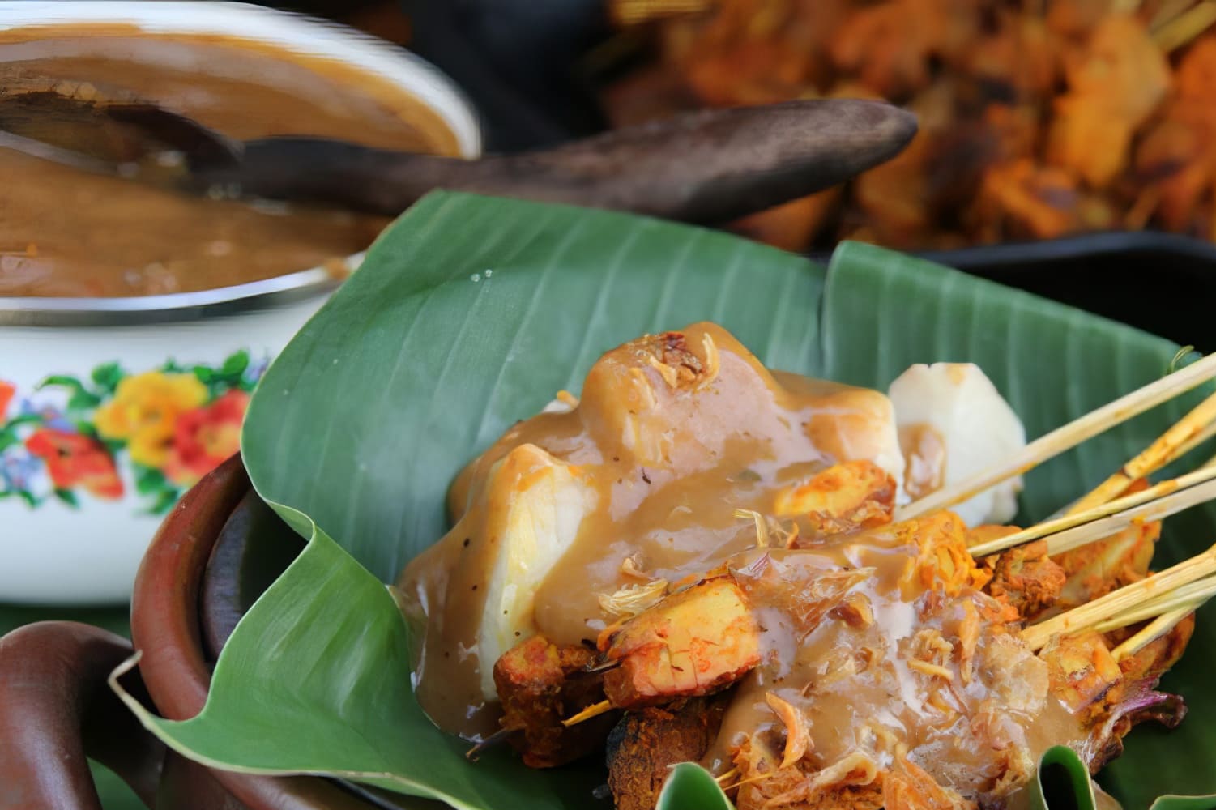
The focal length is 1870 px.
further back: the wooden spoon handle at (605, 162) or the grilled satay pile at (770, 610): the wooden spoon handle
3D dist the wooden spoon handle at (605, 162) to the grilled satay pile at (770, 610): 7 in
